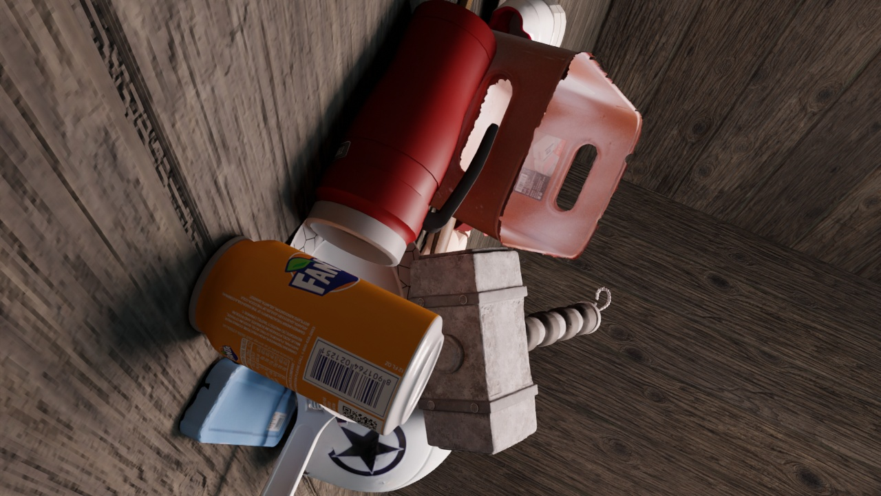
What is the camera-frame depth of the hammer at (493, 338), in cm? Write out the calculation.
Edge pixels: (501, 247), (501, 451)
Real size across the view ≈ 21.5 cm
Size in the image = 451 − 247 = 204 px
Focal length ≈ 630 px
Distance = focal length × real size / size in the image = 630 × 21.5 / 204 = 66.4 cm
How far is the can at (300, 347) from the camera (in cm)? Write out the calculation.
Edge pixels: (200, 277), (426, 383)
Real size across the view ≈ 15.5 cm
Size in the image = √((426 − 200)² + (383 − 277)²) = 250 px
Distance = focal length × real size / size in the image = 630 × 15.5 / 250 = 39.1 cm
